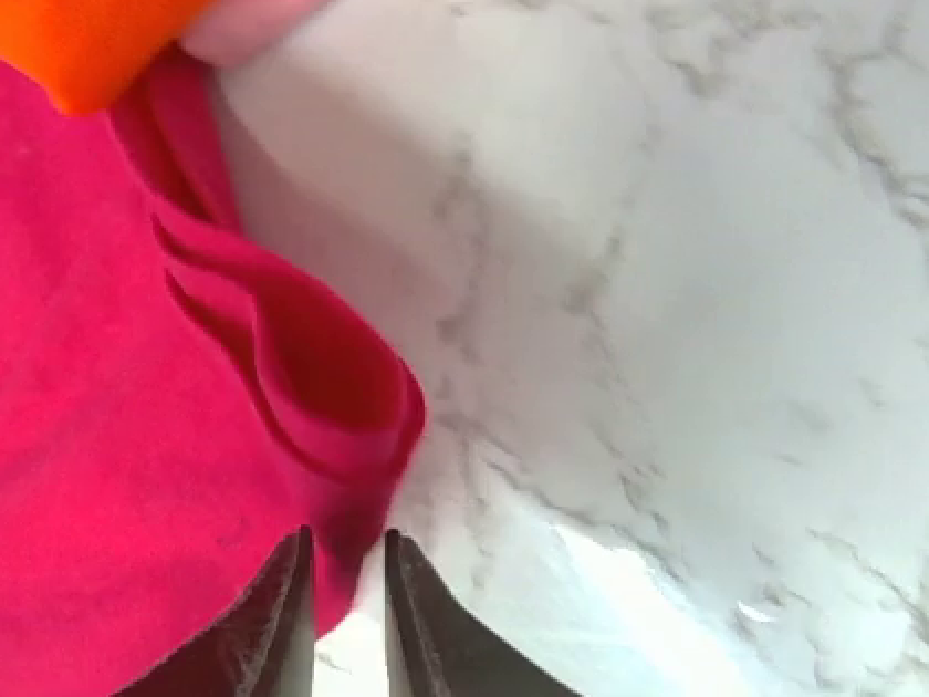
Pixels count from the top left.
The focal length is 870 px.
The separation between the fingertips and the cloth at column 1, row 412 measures 14 centimetres.
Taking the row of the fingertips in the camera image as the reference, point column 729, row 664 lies below it.
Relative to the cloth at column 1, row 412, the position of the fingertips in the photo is lower.
